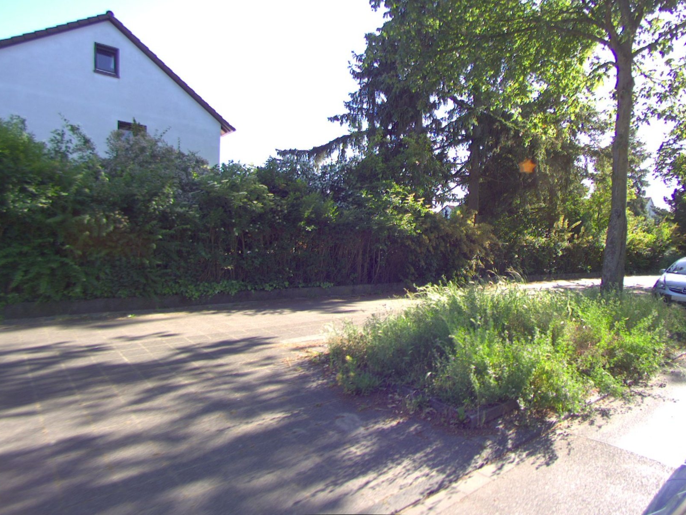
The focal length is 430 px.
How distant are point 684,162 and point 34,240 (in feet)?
82.3

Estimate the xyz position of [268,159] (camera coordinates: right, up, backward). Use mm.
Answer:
(-1822, 2318, -10488)

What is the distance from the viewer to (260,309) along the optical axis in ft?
27.7

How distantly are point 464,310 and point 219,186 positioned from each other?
5.54m

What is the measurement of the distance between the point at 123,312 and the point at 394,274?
7629mm

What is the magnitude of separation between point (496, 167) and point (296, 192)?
12876 mm

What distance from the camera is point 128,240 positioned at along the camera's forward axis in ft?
26.2

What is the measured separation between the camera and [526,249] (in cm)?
1713

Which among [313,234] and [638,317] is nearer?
[638,317]

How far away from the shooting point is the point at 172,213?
881 centimetres

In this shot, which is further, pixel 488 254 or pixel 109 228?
pixel 488 254

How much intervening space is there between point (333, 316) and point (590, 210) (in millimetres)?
22196

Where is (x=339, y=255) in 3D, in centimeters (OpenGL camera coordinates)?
(-9, 4, -1127)

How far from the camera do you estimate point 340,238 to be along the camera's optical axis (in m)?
11.0

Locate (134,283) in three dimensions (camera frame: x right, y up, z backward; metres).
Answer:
(-3.86, -0.45, -8.01)

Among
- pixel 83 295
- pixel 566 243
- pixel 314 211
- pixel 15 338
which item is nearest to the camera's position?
pixel 15 338

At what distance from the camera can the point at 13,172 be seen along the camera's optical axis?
6605mm

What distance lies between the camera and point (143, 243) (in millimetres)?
8201

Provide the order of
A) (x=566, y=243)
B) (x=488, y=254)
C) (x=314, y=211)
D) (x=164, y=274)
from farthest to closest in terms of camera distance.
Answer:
1. (x=566, y=243)
2. (x=488, y=254)
3. (x=314, y=211)
4. (x=164, y=274)

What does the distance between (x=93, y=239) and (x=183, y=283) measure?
1721mm

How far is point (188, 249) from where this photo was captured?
9.25 metres

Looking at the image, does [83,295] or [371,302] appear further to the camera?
[371,302]

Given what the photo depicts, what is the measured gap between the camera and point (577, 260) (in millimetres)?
20389
